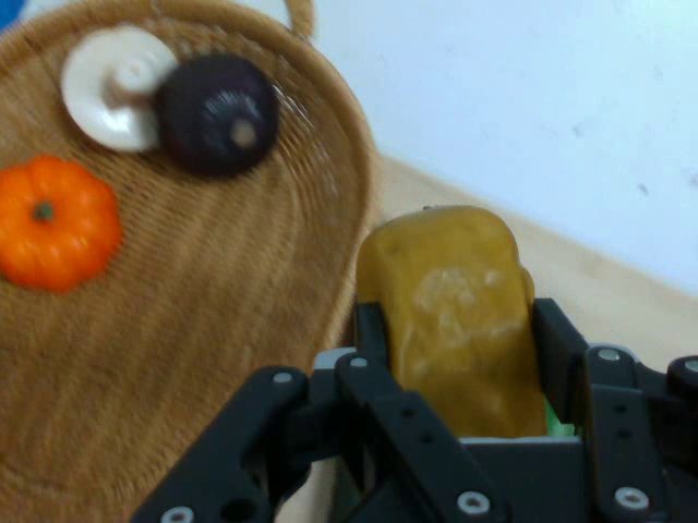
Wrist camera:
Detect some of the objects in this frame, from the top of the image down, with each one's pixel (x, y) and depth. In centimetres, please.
white mushroom: [110, 78], 40.6 cm
dark purple eggplant: [218, 114], 39.4 cm
orange pumpkin: [60, 226], 38.1 cm
brown wicker basket: [105, 382], 40.7 cm

